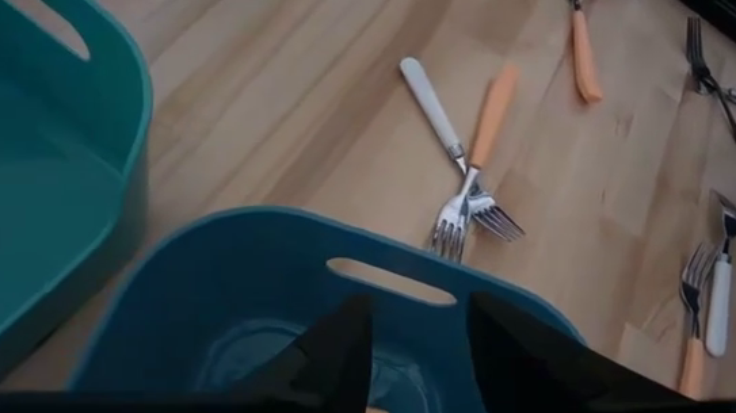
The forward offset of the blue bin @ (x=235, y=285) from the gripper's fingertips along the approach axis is 9.0 centimetres.
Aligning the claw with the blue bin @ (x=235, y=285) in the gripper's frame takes 8.2 centimetres left and 3.7 centimetres down.
